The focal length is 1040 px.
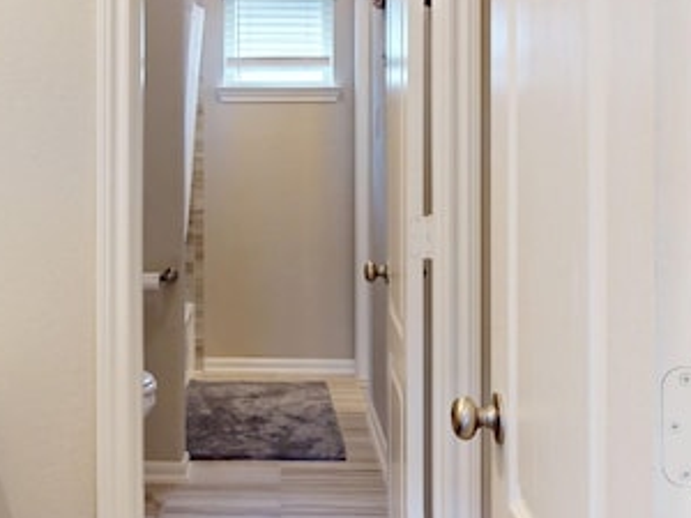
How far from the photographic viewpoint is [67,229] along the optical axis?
204 centimetres

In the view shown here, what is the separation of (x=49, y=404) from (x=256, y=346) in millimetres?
4630

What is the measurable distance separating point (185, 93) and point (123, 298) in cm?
238

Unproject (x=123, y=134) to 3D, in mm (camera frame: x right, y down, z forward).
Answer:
(-430, -242, 1992)

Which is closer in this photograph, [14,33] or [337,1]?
[14,33]

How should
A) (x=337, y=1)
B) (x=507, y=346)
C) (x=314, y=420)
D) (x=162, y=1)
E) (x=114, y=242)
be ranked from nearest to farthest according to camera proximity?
(x=507, y=346) < (x=114, y=242) < (x=162, y=1) < (x=314, y=420) < (x=337, y=1)

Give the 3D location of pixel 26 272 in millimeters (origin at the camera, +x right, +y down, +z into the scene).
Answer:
(-641, 27, 2040)

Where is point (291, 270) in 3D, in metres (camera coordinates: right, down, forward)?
(-0.35, 0.07, 6.66)

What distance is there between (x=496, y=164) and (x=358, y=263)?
5.14 metres

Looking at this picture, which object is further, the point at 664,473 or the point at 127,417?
the point at 127,417

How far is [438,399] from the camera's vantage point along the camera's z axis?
208cm

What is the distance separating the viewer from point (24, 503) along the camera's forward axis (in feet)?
6.69

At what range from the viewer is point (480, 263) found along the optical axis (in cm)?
199

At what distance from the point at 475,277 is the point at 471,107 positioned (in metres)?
0.31

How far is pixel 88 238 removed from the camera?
2.04 meters

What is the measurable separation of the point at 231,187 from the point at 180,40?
8.24 ft

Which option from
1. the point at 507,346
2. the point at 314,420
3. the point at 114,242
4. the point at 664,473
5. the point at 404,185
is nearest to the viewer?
the point at 664,473

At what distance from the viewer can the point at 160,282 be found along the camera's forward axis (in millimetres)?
4161

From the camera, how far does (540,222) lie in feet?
3.53

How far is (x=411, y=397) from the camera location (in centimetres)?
225

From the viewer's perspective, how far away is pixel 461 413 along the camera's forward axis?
4.48ft

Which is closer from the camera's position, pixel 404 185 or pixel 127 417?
pixel 127 417

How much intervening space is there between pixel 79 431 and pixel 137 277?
335 mm
